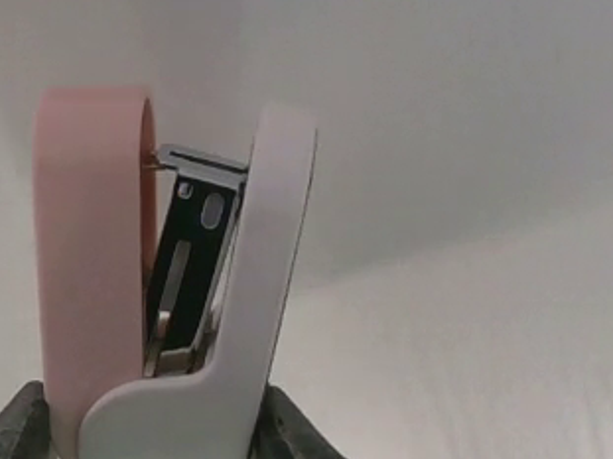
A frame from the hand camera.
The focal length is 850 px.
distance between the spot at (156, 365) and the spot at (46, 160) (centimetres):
3.5
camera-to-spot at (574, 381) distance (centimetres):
16.7
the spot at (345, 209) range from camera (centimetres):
16.2
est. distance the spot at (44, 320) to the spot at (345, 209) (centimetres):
6.4
